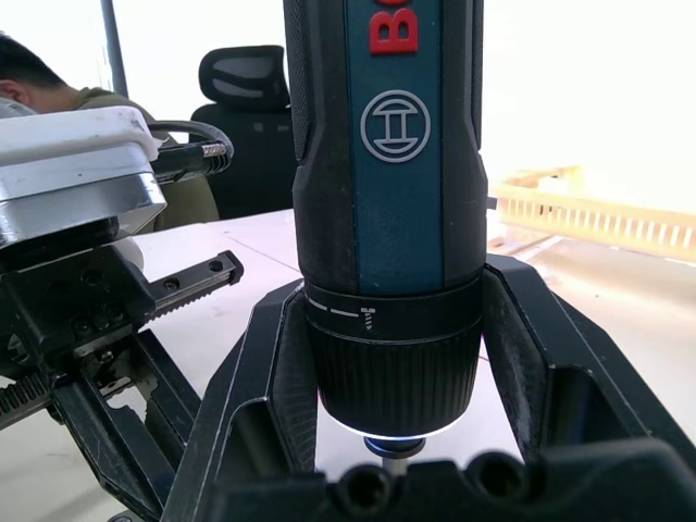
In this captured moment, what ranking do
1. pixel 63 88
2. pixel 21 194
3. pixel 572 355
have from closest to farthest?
pixel 572 355 < pixel 21 194 < pixel 63 88

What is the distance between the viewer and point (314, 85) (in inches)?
2.78

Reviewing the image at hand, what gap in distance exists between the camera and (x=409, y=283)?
7.5 centimetres

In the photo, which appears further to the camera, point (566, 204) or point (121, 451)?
point (566, 204)

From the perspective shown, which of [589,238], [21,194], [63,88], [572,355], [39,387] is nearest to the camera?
[572,355]

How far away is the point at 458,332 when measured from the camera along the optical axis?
0.266ft

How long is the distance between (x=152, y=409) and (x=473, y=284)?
0.110 m

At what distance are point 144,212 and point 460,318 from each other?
0.081 meters

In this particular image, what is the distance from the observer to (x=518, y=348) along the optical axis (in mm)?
69

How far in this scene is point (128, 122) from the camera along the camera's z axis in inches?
4.02

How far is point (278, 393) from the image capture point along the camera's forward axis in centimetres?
6.5

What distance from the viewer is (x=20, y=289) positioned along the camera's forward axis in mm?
118

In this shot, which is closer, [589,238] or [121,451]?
[121,451]

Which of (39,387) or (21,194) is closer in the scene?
(21,194)

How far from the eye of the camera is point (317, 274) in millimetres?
81

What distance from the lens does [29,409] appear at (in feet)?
0.406

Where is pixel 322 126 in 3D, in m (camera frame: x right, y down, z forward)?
(-0.004, -0.022, 0.072)

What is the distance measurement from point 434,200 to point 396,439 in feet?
0.165

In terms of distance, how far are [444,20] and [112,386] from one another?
14.2 cm

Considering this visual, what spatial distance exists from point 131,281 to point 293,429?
0.301 feet

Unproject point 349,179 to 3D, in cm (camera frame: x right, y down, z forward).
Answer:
(0.0, -1.3, 7.2)

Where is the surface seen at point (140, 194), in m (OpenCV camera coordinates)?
(-0.050, -0.016, 0.103)

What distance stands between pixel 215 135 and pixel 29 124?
6.2 cm
